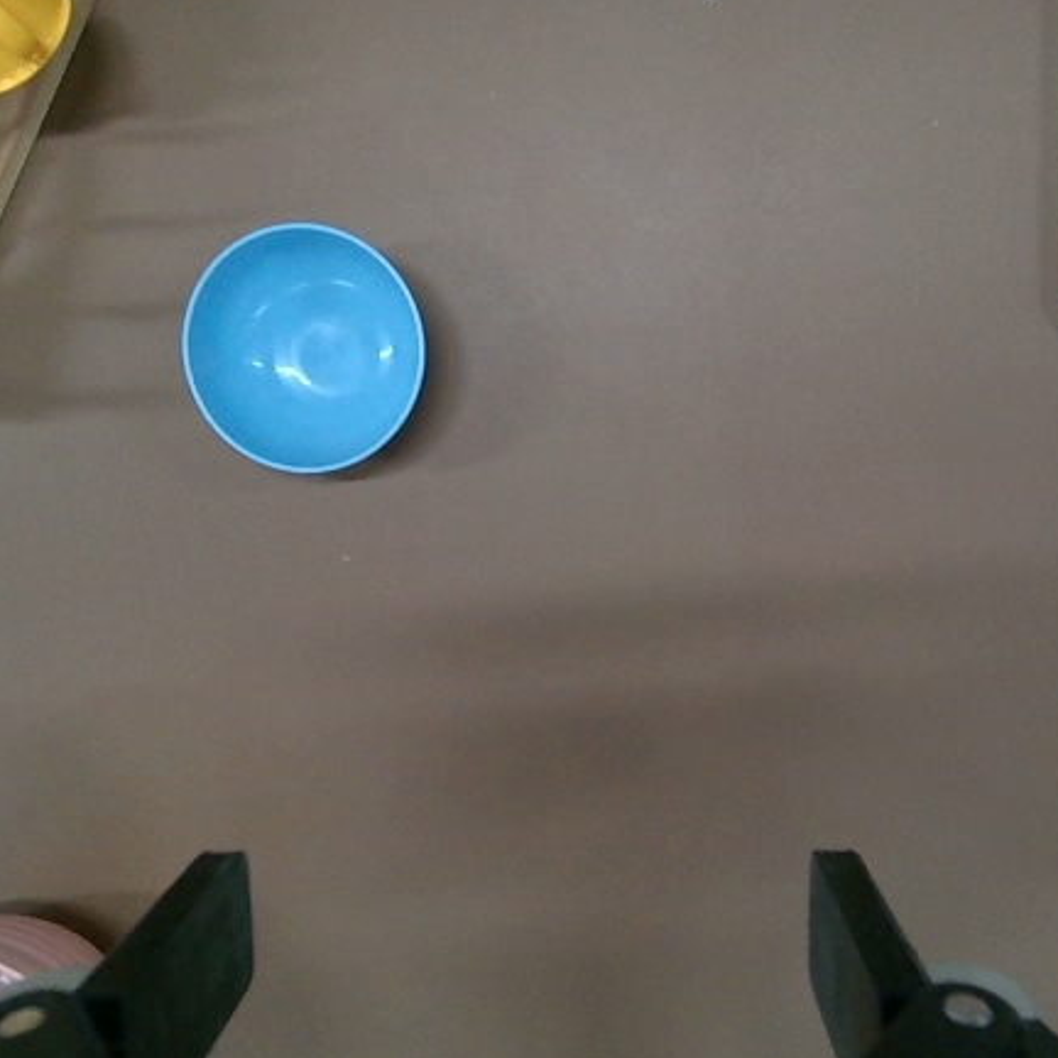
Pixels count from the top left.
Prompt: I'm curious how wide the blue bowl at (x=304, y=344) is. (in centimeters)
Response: The blue bowl at (x=304, y=344) measures 12.9 cm across.

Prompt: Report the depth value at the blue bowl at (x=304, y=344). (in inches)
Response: The estimated depth of the blue bowl at (x=304, y=344) from the camera is 21.7 in.

